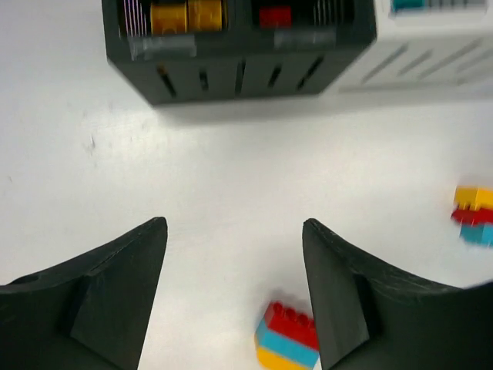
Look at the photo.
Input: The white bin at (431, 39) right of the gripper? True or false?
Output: True
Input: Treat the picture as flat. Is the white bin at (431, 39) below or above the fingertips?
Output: Above
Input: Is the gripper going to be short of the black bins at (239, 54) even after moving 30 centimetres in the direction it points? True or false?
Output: False
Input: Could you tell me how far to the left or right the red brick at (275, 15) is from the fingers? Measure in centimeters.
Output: 3.6 centimetres right
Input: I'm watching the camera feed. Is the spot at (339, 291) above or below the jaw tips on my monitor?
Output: Below
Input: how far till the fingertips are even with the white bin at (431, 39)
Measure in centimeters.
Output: 14.8 centimetres
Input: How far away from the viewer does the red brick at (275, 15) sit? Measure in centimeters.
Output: 30.0 centimetres
